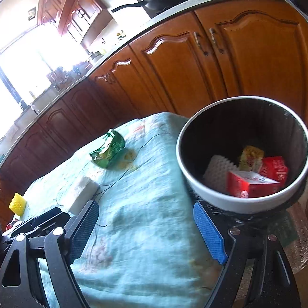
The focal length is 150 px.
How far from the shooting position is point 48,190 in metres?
0.393

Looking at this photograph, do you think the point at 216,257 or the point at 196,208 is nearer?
the point at 216,257

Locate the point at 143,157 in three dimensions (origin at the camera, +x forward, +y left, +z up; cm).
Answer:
(25.4, 1.9, -0.6)

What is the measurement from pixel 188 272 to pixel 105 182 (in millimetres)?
208

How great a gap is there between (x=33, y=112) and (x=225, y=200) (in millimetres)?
1956

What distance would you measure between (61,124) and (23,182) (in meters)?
0.734

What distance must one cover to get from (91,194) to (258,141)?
0.332 m

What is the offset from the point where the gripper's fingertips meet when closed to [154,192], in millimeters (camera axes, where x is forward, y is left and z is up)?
(59, -7, -6)

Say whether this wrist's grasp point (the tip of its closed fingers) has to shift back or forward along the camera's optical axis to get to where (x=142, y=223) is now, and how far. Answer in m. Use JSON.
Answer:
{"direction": "forward", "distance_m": 0.034}

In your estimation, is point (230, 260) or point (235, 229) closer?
point (230, 260)

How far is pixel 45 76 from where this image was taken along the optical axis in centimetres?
129.0

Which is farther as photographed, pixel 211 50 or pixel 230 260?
pixel 211 50

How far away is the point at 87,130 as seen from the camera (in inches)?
53.93

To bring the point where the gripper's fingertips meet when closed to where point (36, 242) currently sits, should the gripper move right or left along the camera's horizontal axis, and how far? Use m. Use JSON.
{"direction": "left", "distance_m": 0.070}

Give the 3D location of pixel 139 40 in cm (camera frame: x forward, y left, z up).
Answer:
(57.4, 6.3, 57.7)

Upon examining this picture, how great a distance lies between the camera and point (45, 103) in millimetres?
1307

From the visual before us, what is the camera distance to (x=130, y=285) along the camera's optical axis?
4.10 inches

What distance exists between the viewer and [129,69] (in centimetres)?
80.7

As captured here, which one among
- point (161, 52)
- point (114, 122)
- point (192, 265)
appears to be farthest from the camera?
point (114, 122)

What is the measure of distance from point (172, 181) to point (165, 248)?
85mm

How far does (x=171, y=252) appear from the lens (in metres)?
0.120

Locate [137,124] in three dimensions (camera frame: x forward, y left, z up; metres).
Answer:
(0.367, 0.041, 0.078)

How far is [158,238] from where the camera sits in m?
0.138

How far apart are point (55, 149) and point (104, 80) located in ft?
2.675

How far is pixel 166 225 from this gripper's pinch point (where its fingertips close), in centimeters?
4.4

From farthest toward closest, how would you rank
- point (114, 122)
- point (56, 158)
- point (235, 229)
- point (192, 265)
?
1. point (114, 122)
2. point (56, 158)
3. point (192, 265)
4. point (235, 229)

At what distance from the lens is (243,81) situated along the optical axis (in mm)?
435
